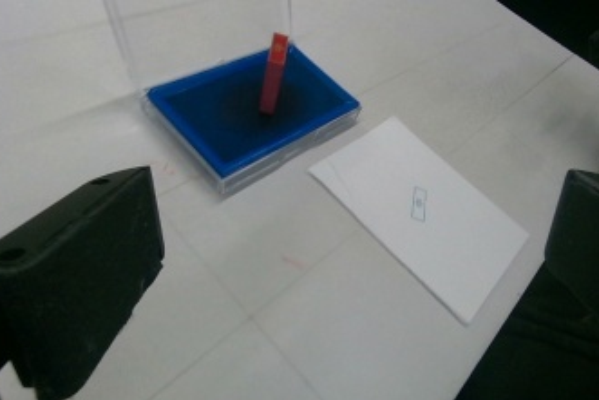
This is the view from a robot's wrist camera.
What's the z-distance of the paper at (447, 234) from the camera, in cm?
Roughly 28.1 centimetres.
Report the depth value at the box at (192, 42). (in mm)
Depth: 317 millimetres.
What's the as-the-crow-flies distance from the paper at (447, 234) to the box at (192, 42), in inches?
I get 9.9 inches.
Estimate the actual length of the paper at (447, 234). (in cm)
It measures roughly 14.5 centimetres.
